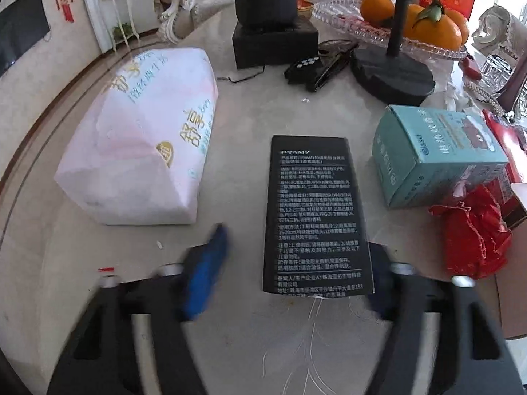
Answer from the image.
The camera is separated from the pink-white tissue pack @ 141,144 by 8.9cm.
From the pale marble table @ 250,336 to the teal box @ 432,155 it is 12.9cm.
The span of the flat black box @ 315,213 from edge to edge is 3.8cm.
